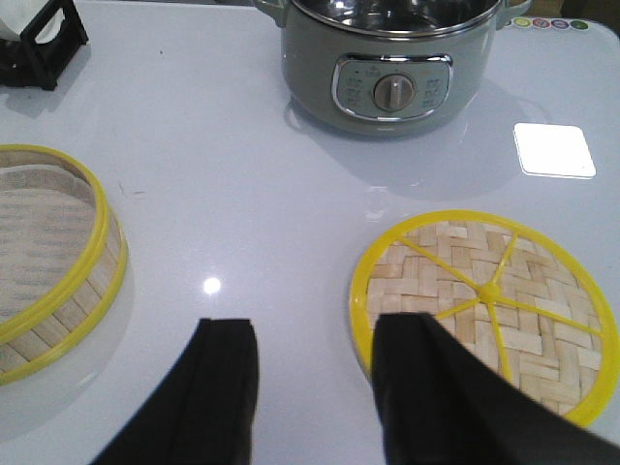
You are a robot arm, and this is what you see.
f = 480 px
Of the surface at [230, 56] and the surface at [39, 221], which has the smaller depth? The surface at [39, 221].
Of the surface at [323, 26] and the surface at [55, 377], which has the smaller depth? The surface at [55, 377].
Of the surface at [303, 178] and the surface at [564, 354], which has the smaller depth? The surface at [564, 354].
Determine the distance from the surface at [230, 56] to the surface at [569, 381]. Approx. 55.8 cm.
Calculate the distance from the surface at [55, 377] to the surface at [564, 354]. Approx. 40.6 cm.
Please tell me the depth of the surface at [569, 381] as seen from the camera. Approx. 36.6 cm.
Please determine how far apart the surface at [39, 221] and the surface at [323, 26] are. Approx. 32.8 cm.
